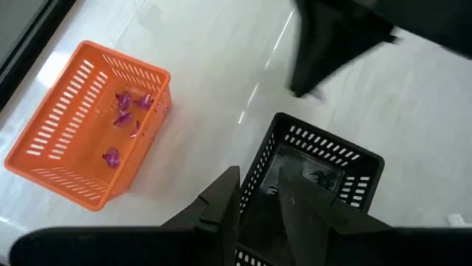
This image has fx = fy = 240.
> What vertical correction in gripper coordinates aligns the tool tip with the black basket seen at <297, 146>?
In the end effector's frame, the vertical correction needed to align with the black basket seen at <297, 146> is 5.0 cm down.
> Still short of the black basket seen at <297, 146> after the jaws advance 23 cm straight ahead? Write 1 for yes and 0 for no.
0
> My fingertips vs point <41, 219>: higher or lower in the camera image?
In the camera image, the fingertips appear higher than point <41, 219>.
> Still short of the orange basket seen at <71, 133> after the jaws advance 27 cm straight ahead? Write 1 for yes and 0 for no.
0
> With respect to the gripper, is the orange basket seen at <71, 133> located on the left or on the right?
Left, no doubt.
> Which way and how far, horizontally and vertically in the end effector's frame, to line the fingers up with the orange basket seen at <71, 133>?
Move the gripper 20.9 cm to the left and 3.8 cm down.
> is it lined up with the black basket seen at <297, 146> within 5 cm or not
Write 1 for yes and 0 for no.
0
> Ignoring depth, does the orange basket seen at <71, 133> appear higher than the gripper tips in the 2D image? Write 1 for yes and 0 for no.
1.
